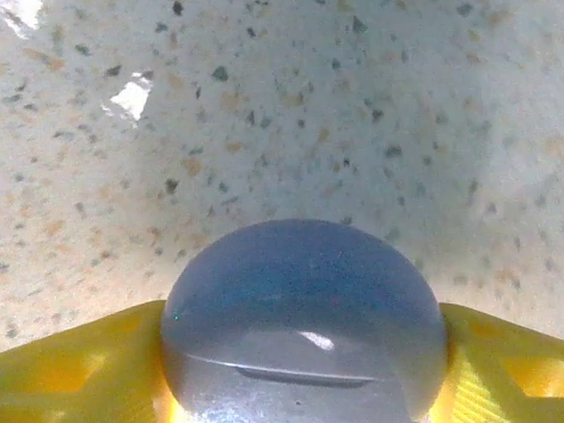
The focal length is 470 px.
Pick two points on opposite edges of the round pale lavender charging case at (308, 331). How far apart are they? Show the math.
Actual size ≈ 4.5 cm
Edges: (160, 331), (445, 331)
Apparent size = 445 − 160 = 285 px
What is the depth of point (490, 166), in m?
0.089
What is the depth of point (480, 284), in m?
0.103
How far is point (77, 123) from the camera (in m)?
0.088
